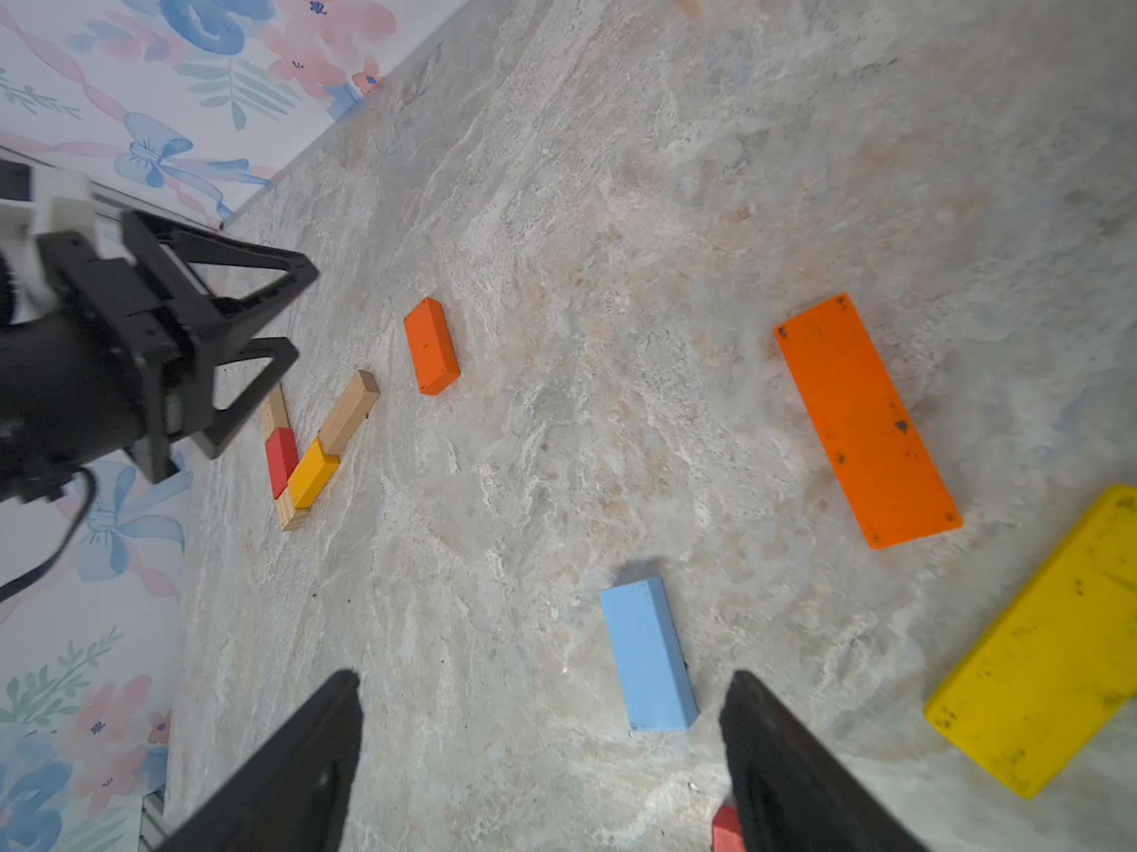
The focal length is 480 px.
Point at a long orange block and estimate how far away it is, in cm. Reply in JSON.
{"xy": [866, 422], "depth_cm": 18.3}
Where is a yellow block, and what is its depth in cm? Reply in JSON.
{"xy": [1093, 641], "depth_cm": 14.2}
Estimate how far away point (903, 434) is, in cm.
17.5
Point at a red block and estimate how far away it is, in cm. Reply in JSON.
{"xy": [282, 461], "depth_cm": 45.2}
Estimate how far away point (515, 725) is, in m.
0.281
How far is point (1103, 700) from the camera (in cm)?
14.0
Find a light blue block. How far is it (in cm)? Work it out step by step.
Position in the image: (647, 651)
Edge pixels: (615, 665), (681, 649)
Span in the image = sqrt((681 - 615)^2 + (665 - 649)^2) = 68 px
Physical span: about 3.2 cm
Depth = focal length * physical span / span in the image = 480 * 3.2 / 68 = 22.6 cm
